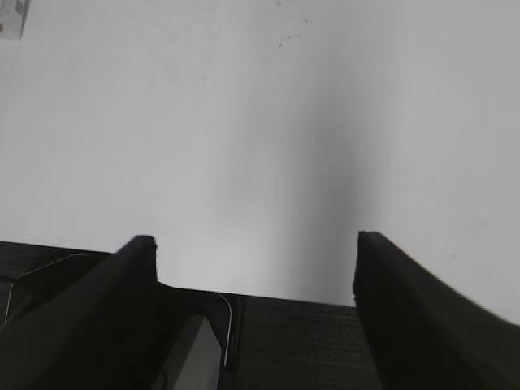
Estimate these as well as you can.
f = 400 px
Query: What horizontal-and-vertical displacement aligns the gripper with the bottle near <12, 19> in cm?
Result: left by 20.4; up by 5.6
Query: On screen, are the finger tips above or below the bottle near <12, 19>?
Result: below
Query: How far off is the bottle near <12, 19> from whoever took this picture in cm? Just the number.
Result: 34.3
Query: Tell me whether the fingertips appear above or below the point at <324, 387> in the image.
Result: above
